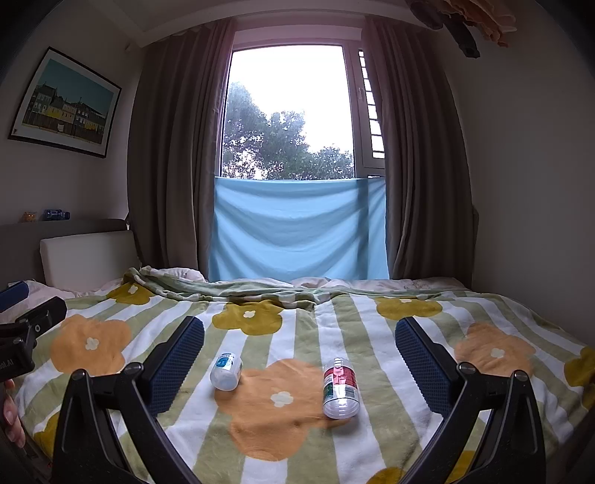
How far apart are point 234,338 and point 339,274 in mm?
869

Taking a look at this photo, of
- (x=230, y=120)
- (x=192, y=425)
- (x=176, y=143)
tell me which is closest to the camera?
(x=192, y=425)

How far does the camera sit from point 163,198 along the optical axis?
3.537 feet

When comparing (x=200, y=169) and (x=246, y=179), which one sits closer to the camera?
(x=200, y=169)

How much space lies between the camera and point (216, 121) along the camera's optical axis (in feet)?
3.638

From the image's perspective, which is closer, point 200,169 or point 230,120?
point 200,169

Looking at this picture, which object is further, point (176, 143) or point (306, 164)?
point (306, 164)

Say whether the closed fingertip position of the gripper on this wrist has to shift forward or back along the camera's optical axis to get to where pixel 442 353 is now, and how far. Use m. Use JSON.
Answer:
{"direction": "back", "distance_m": 0.053}

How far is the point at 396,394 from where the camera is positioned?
1.190 feet

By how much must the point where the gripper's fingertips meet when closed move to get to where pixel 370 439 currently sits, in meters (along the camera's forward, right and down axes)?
(0.131, 0.114, 0.260)

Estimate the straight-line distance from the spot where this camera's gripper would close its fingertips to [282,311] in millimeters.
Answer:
669

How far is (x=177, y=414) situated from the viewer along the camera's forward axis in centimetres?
30.2

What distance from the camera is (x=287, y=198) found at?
129.5cm

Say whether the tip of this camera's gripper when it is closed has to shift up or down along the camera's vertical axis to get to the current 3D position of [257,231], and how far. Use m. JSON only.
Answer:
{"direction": "up", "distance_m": 0.162}

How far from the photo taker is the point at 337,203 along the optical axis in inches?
51.93

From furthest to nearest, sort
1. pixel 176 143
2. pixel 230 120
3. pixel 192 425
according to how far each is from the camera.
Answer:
pixel 230 120 → pixel 176 143 → pixel 192 425

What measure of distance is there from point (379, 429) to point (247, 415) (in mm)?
234

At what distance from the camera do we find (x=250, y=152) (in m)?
1.299

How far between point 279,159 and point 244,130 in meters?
0.314

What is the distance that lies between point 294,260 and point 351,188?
552mm

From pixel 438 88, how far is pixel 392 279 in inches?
50.67

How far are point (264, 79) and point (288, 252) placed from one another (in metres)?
1.203

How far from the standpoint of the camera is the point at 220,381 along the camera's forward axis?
388mm

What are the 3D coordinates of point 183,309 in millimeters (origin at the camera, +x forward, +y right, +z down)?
(747, -420, 207)

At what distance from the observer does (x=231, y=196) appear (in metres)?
1.255

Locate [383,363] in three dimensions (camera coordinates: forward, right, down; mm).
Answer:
(481, 206, 267)

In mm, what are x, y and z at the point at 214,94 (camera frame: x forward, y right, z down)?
(1041, -493, -936)
